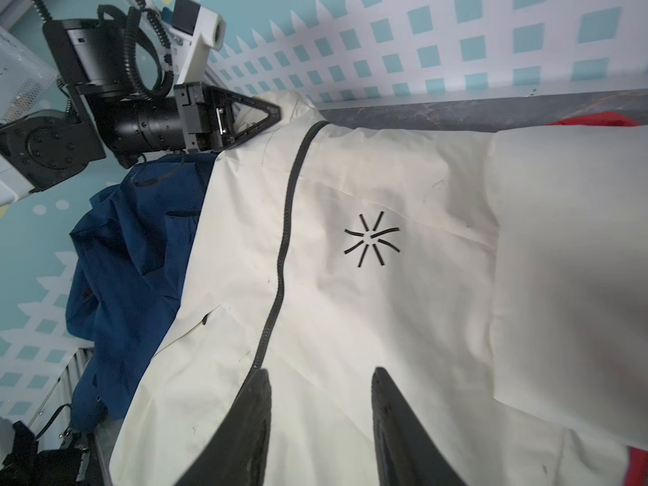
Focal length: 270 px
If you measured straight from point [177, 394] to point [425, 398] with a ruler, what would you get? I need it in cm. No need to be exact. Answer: A string stretched from point [177, 394] to point [425, 398] would measure 33 cm.
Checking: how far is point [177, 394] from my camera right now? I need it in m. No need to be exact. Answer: Point [177, 394] lies at roughly 0.37 m from the camera.
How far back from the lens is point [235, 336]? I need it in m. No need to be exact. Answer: The distance between the lens and point [235, 336] is 0.33 m.
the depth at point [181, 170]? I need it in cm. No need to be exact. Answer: The range from the camera to point [181, 170] is 46 cm.
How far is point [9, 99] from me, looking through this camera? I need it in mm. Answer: Along the camera's viewing axis, point [9, 99] is 428 mm out.
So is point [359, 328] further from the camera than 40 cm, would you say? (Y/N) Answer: N.
